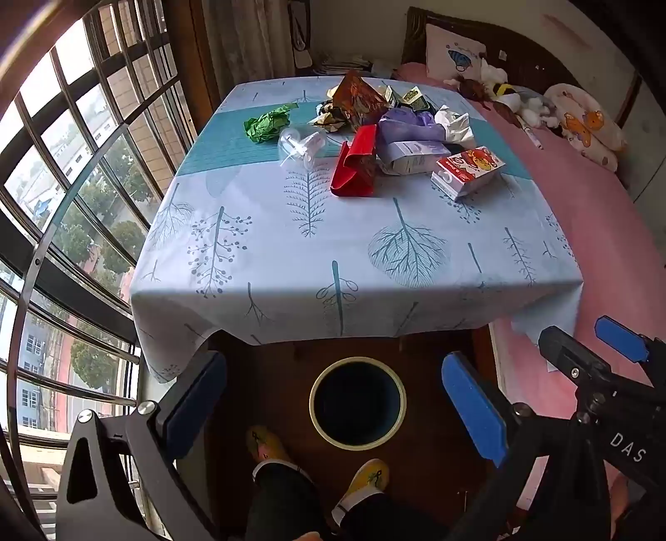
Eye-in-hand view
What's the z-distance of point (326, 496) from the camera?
roughly 63.6 cm
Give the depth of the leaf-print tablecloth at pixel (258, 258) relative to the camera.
roughly 26.8 cm
